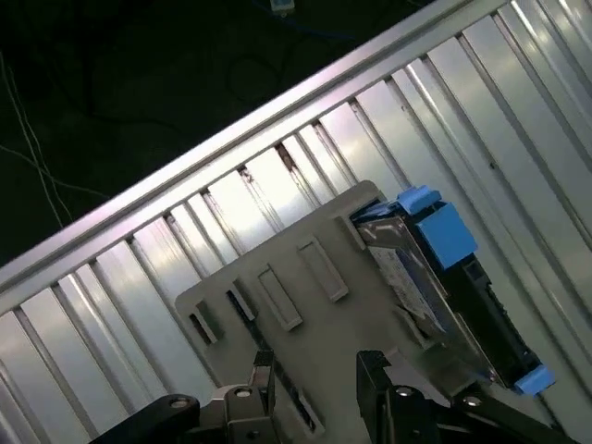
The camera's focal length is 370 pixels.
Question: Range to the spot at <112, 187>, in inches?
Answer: Roughly 45.2 in.

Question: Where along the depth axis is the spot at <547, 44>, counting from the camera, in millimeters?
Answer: Roughly 339 mm.

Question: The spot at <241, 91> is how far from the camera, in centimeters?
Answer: Roughly 115.5 cm.

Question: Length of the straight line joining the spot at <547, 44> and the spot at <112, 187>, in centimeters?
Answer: Roughly 114.3 cm.

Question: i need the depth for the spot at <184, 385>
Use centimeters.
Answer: Roughly 32.6 cm.

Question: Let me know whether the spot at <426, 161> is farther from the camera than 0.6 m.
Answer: No.

